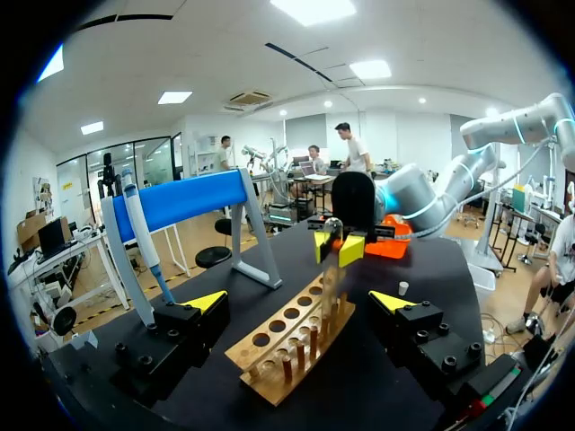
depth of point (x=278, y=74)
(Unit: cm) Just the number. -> 252
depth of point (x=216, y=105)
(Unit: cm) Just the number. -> 361
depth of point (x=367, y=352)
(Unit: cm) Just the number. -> 24
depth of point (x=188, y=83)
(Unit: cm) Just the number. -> 215
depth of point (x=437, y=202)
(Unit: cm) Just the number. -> 35
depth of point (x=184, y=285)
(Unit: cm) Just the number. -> 43
